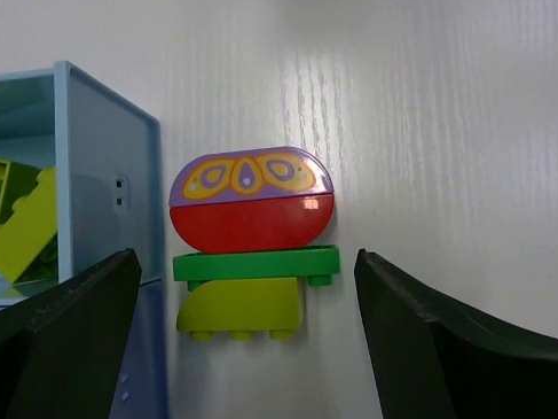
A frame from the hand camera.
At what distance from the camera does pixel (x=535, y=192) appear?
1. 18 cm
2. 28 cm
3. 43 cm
1
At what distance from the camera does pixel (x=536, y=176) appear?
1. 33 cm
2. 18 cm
2
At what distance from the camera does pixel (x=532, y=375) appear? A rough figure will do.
5 cm
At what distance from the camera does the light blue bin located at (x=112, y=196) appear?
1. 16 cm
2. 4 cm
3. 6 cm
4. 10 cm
1
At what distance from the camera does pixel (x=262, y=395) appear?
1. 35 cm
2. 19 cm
2
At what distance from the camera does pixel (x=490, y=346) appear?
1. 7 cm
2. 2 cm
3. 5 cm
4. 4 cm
1
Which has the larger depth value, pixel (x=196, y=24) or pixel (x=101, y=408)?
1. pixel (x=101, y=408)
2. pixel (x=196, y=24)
2
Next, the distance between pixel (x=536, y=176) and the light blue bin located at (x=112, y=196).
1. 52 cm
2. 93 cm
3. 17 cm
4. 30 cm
3
